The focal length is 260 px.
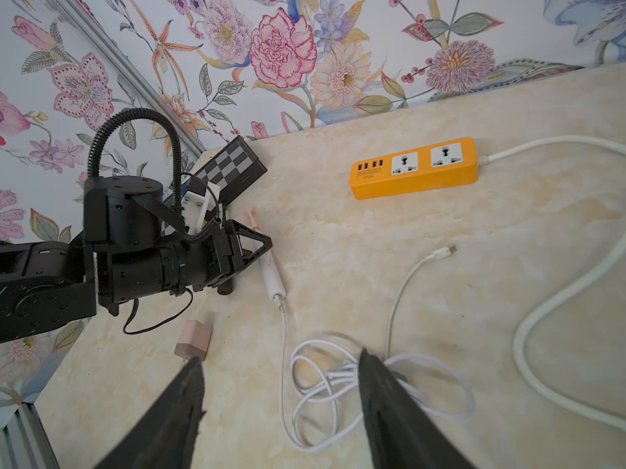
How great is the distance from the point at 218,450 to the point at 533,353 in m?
0.34

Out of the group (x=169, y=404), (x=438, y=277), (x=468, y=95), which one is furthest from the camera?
(x=468, y=95)

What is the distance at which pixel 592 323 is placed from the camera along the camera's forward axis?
0.25 m

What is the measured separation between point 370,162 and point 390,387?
0.36 metres

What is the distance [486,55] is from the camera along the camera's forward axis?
0.42 m

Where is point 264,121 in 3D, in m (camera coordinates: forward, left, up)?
(0.647, 0.125, 0.268)

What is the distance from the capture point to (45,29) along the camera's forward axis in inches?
20.03

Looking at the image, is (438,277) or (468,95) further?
(468,95)

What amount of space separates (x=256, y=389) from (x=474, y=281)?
0.905ft

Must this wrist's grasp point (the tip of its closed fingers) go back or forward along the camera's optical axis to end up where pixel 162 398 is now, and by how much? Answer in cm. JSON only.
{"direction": "back", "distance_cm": 2.6}

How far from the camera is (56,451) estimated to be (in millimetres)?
404

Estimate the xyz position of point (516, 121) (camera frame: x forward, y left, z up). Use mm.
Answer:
(382, -270, 142)

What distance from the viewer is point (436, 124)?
441mm

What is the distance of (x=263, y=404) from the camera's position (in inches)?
12.36

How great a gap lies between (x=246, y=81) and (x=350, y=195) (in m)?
0.36

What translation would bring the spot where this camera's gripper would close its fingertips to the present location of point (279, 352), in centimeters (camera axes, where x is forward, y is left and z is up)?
(24.5, 3.5, -9.4)

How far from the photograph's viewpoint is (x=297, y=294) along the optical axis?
0.38 metres

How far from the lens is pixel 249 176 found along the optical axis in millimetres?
553

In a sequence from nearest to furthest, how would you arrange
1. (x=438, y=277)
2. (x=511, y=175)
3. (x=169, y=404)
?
(x=169, y=404)
(x=438, y=277)
(x=511, y=175)

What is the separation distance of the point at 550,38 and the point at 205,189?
1.680 ft

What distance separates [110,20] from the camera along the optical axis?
0.55 meters

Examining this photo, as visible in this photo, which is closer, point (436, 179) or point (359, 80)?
point (436, 179)

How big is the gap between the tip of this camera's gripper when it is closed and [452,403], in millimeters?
223

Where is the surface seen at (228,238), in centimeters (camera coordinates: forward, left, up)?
(31.5, 10.6, -0.4)

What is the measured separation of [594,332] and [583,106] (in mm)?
264

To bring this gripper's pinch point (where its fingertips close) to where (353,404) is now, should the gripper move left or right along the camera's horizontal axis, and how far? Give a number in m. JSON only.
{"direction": "right", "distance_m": 0.050}

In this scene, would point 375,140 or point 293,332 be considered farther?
point 375,140
